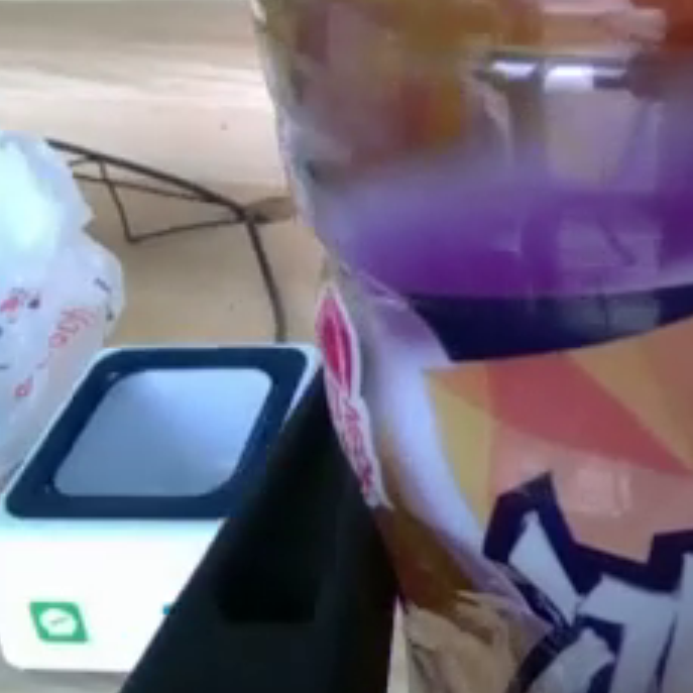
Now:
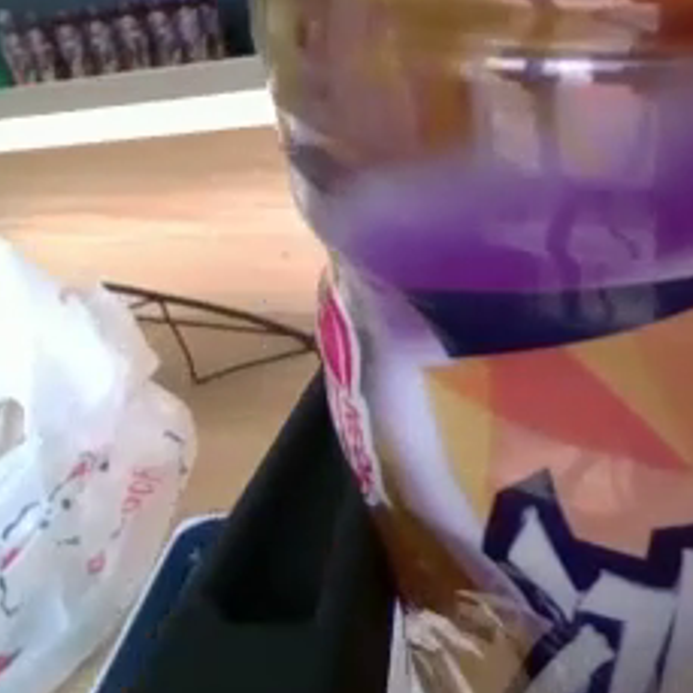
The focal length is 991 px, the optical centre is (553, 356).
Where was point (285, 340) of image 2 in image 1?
[220, 209]
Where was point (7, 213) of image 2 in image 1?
out of view
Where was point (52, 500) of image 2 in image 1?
out of view
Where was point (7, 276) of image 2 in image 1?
out of view
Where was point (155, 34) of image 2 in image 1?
out of view
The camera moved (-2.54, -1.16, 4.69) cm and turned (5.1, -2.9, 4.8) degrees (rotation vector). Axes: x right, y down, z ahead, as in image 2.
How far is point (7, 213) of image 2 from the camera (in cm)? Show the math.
Match in image 1: out of view, so can't triangulate
Estimated depth ≈ 72.4 cm
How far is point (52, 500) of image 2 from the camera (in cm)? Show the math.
Match in image 1: out of view, so can't triangulate
Estimated depth ≈ 39.5 cm
